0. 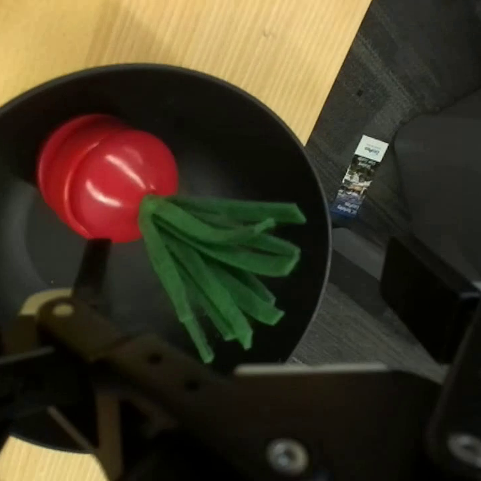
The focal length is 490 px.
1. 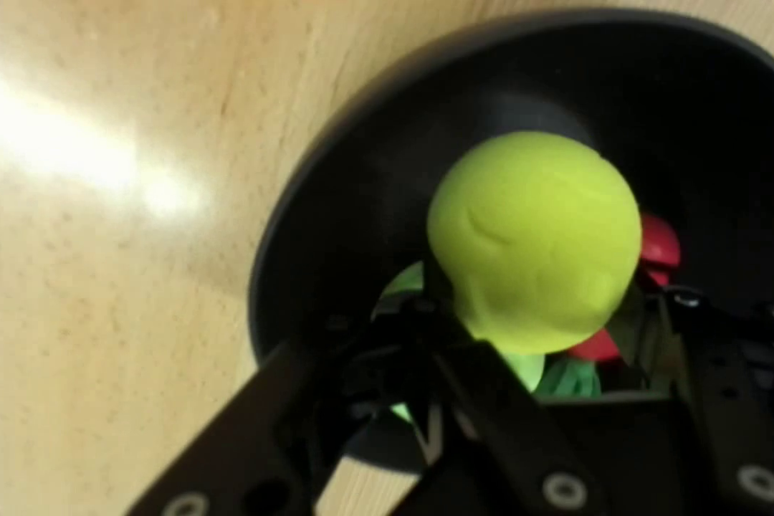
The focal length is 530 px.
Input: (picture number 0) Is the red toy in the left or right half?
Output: left
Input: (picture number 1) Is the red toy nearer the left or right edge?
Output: right
